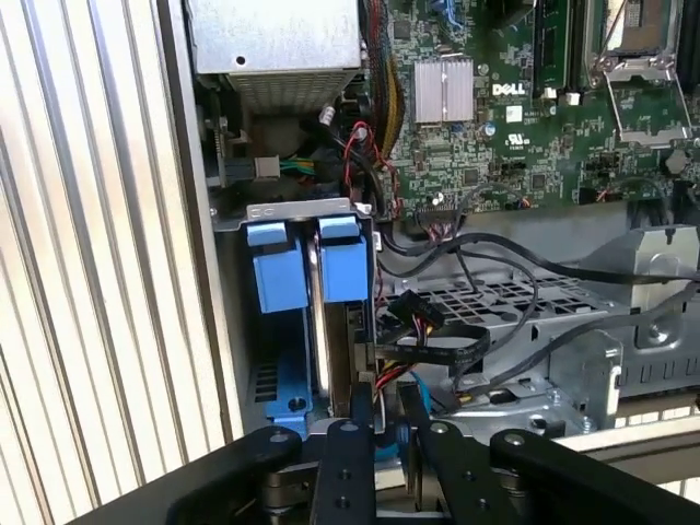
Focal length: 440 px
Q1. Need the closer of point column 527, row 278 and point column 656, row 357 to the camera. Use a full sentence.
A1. Comparing point column 527, row 278 with point column 656, row 357, the nearer to the camera is point column 656, row 357.

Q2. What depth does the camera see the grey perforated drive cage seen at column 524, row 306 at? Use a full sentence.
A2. The camera is separated from the grey perforated drive cage seen at column 524, row 306 by 310 millimetres.

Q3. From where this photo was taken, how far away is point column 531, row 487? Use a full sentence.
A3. From the look of it, point column 531, row 487 is 94 millimetres from the camera.

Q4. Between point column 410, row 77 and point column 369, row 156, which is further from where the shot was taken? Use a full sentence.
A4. Looking at point column 369, row 156 and point column 410, row 77, the one further back is point column 410, row 77.

